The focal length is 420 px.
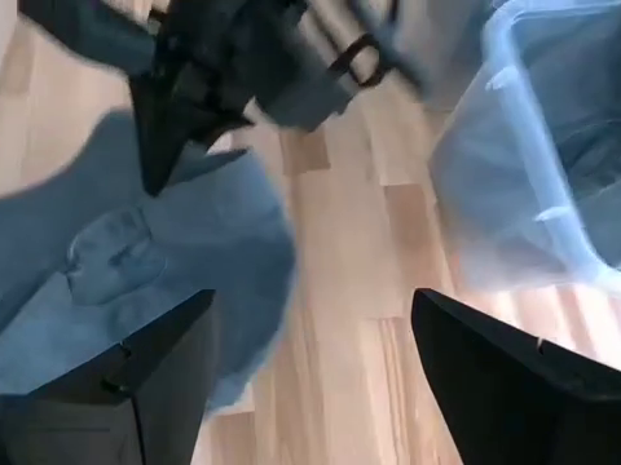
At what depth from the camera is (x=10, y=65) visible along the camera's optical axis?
38.5 centimetres

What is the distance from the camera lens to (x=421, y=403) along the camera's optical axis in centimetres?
33.0

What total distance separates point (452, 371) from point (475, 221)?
0.934 feet

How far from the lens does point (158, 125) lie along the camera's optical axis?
0.764ft

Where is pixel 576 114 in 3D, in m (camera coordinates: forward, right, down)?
(0.337, 0.205, -0.092)

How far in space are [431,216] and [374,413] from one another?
0.582ft

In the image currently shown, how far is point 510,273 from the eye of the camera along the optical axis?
31.8 cm

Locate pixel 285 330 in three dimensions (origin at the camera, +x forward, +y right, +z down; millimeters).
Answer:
(335, -21, 78)

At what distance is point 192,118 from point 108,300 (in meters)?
0.156

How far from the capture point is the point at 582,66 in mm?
315

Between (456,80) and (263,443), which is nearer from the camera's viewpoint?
(263,443)

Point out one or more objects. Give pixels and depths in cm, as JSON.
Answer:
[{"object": "hat", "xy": [120, 270], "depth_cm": 30.5}]

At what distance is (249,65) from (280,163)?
0.600ft

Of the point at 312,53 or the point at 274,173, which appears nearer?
the point at 312,53

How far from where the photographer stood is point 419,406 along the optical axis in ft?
1.082

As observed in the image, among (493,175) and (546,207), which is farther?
(493,175)

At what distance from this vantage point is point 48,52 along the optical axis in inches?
15.59

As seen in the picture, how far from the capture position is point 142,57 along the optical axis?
0.650 ft
